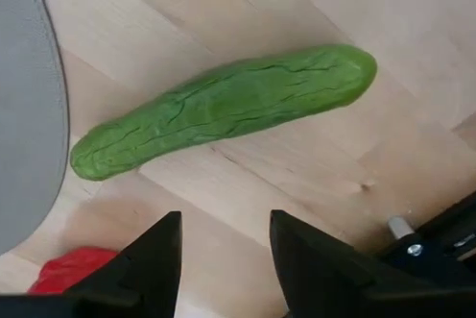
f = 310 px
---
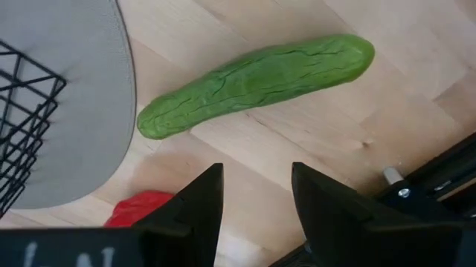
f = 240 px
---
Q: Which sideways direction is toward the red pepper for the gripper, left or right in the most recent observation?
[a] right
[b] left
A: b
